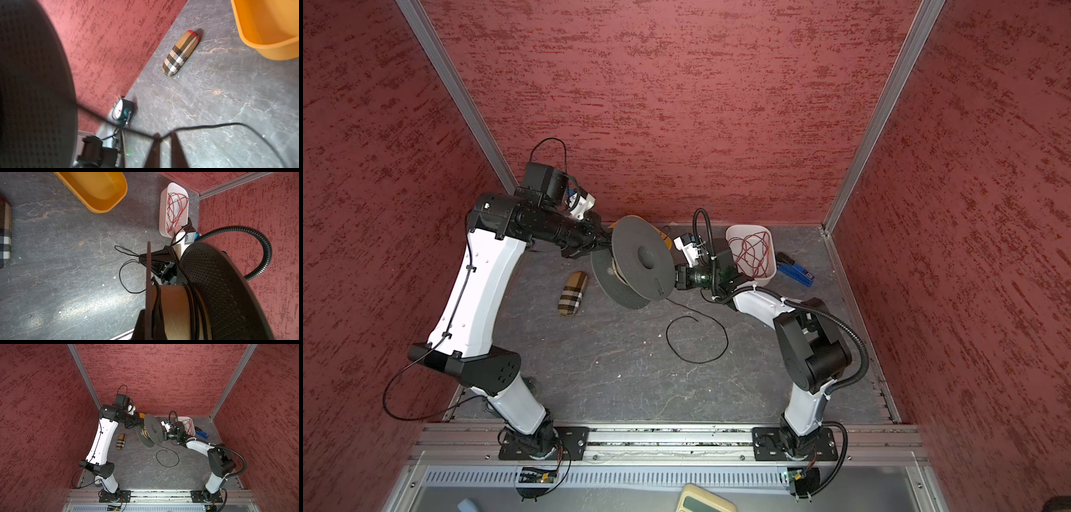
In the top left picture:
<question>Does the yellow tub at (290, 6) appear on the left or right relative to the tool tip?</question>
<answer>Right</answer>
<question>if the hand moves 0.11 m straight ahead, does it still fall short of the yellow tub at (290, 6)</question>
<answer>Yes</answer>
